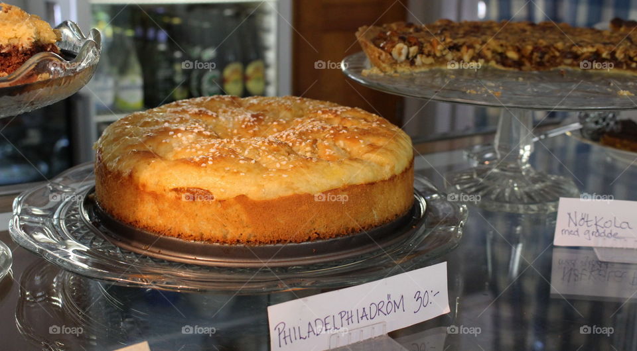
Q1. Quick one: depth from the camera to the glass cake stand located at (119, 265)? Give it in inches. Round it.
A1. 29

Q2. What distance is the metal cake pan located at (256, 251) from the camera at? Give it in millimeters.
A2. 755

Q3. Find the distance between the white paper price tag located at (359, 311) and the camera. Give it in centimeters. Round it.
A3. 74

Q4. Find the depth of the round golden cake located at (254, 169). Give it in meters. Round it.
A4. 0.77

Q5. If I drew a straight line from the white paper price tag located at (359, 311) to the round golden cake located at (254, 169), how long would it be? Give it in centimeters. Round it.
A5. 13

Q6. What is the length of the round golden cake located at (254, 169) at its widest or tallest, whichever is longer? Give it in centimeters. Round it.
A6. 24

